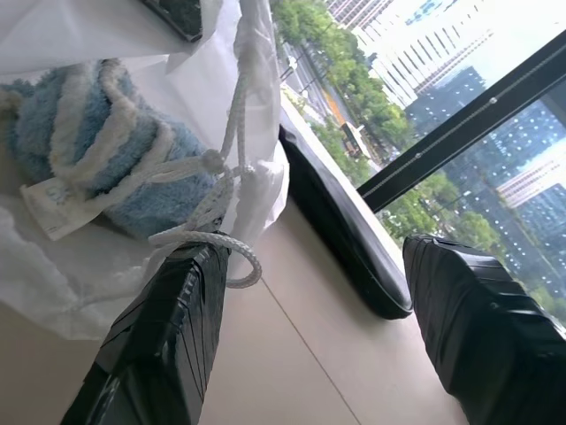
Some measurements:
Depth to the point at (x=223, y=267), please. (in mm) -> 92 millimetres
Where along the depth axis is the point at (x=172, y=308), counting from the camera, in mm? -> 61 millimetres
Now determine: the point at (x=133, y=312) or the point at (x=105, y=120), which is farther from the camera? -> the point at (x=105, y=120)
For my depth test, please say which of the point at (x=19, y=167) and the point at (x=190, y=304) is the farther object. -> the point at (x=19, y=167)
